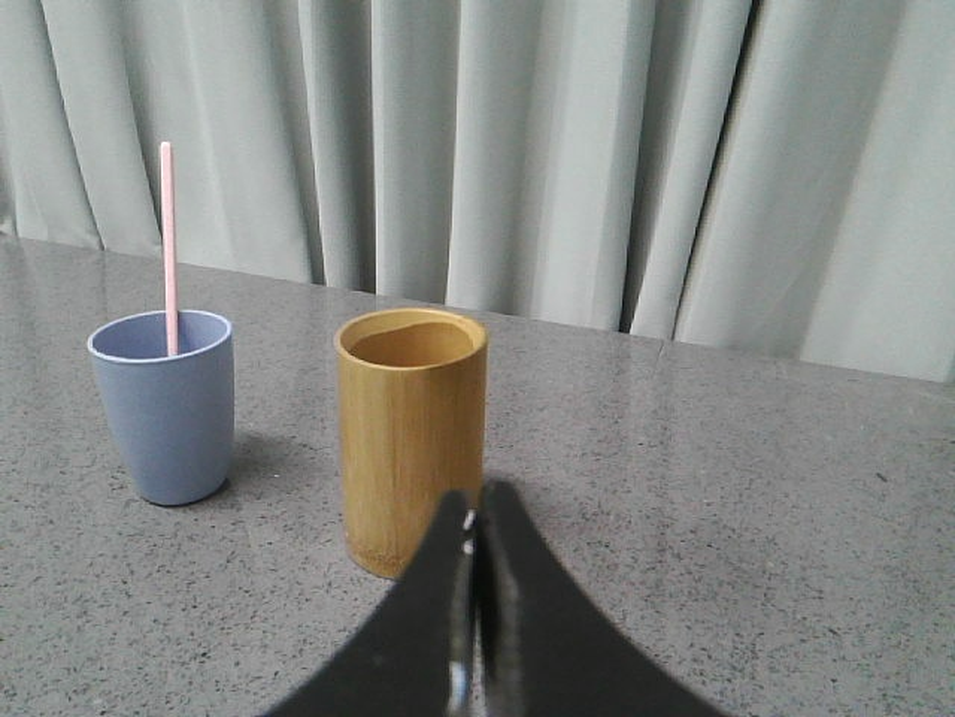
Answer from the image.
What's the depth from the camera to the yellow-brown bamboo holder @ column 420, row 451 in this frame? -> 14.4 inches
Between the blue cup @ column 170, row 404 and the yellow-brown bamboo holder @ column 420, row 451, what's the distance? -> 6.0 inches
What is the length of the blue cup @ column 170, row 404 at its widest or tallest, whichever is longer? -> 4.7 inches
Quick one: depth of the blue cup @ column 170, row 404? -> 16.4 inches
